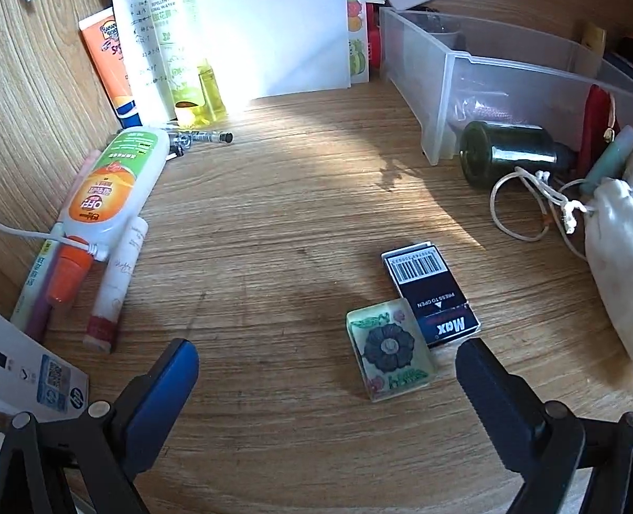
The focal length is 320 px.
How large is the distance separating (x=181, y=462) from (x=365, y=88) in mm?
319

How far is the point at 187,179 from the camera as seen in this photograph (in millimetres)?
211

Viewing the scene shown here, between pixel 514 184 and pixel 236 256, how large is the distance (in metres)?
0.178

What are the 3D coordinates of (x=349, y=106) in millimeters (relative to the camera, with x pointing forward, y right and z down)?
(255, 27, -130)

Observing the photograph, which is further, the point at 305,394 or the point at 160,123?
the point at 160,123

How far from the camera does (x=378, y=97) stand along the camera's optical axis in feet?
0.864

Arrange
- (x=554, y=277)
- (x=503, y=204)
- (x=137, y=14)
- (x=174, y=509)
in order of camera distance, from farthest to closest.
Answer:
(x=137, y=14), (x=503, y=204), (x=554, y=277), (x=174, y=509)

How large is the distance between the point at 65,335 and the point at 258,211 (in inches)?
5.49

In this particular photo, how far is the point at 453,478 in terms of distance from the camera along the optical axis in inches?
3.54

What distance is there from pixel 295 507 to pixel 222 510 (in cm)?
2.8

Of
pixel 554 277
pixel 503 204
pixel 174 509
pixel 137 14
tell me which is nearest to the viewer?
pixel 174 509

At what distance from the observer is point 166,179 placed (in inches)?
8.46

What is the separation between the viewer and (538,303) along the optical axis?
0.422ft

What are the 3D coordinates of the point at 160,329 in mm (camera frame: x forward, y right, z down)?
(141, -76, 35)

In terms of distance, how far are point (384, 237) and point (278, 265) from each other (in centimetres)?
5.5

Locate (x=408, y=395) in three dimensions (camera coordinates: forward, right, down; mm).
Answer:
(113, 35, 54)

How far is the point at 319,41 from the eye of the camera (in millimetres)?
244

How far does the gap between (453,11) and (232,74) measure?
0.303 meters

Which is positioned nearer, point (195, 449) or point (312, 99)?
point (195, 449)

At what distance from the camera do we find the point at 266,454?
0.340ft

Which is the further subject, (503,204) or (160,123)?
(160,123)

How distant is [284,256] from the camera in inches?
6.36

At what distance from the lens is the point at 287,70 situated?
10.41 inches
